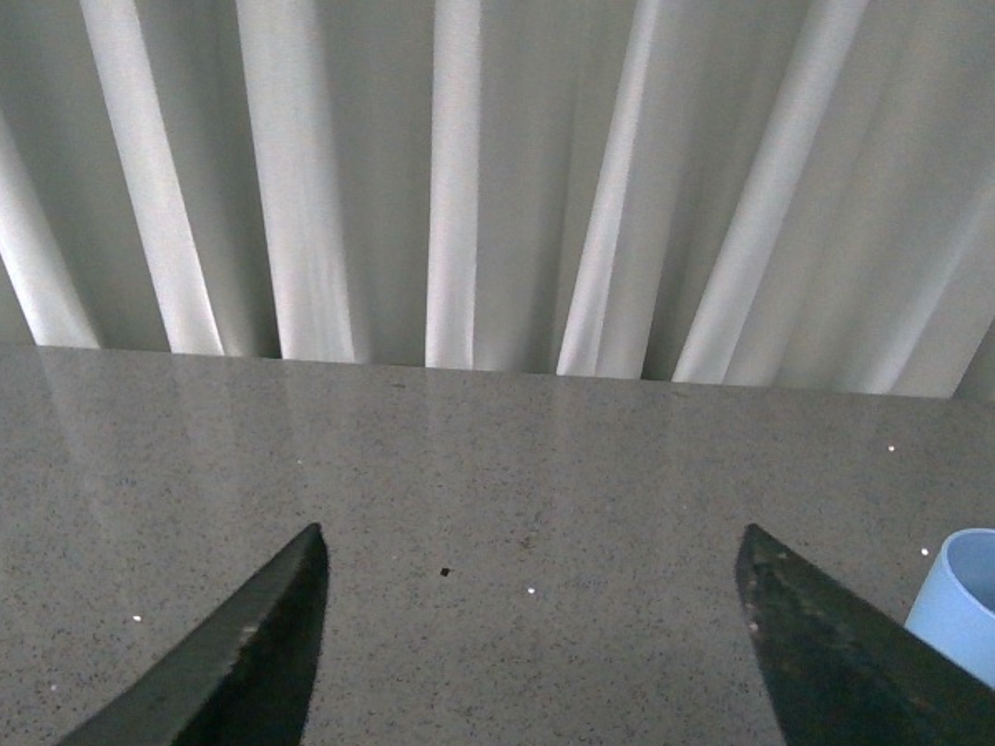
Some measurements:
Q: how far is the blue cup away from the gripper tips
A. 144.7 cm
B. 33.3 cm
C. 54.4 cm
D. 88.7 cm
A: B
